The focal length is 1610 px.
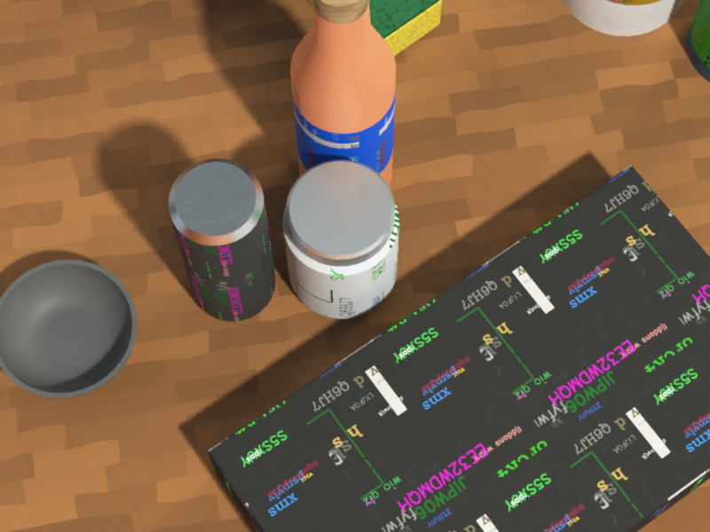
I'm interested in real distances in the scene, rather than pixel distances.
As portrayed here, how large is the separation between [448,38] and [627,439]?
310 mm

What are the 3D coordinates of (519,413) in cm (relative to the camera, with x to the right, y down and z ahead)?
(9.5, 8.5, 92.9)

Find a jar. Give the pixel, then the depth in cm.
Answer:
(341,238), 91.6 cm

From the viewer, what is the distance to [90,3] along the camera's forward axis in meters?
1.089

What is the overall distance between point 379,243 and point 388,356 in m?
0.071

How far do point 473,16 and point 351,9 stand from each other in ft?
0.895

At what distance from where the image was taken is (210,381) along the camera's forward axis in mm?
991

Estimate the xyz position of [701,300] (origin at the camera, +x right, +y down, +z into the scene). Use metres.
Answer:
(0.205, 0.020, 0.953)

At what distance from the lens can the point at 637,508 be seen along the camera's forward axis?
2.979ft

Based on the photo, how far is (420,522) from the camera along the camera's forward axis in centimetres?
90.6

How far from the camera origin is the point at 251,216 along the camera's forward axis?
885 millimetres

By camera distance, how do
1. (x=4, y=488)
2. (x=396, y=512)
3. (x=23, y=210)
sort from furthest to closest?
(x=23, y=210) → (x=4, y=488) → (x=396, y=512)

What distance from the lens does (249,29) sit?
42.54 inches

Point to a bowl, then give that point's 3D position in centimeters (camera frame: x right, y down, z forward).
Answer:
(66,329), at (-17.9, 3.9, 99.9)

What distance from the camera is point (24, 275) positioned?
3.237 ft

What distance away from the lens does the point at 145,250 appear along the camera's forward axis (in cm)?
102.3

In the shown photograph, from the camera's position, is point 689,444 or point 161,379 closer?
point 689,444

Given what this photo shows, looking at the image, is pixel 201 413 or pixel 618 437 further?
pixel 201 413

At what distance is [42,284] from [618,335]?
35.4cm
